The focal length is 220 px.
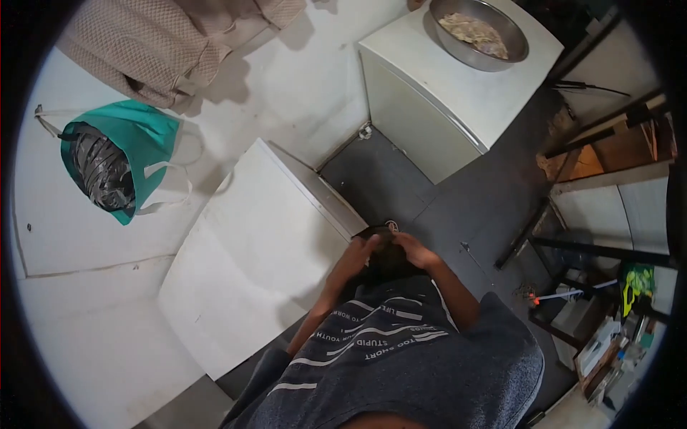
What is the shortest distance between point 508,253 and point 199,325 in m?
1.913

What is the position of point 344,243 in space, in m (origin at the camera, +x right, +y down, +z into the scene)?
(-0.010, 0.089, 0.644)

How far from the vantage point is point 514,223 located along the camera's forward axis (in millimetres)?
1256

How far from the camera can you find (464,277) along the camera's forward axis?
1.322 metres

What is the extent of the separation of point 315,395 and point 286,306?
0.525 meters

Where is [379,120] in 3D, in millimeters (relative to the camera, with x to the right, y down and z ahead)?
(202, -604, 1337)

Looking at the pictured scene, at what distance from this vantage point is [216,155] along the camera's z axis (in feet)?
2.224

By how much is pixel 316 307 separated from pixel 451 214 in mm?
1212

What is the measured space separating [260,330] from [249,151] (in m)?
0.665

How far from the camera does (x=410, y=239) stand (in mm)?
554

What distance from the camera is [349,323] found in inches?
15.99

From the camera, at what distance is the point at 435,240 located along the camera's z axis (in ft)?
4.525

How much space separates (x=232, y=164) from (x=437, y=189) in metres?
1.215

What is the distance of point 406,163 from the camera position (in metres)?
1.412

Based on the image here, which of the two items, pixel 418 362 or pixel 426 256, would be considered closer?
pixel 418 362

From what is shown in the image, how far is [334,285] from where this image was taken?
458 mm

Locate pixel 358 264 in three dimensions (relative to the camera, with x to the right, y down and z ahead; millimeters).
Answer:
(23, 115, 485)

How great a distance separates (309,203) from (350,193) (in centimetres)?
85.9

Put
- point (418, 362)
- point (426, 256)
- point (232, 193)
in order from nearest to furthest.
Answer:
1. point (418, 362)
2. point (426, 256)
3. point (232, 193)

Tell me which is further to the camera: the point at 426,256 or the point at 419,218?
the point at 419,218

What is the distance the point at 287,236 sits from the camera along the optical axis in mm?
679

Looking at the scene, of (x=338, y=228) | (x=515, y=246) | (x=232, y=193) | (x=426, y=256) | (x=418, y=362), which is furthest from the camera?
(x=515, y=246)

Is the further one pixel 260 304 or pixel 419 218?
pixel 419 218
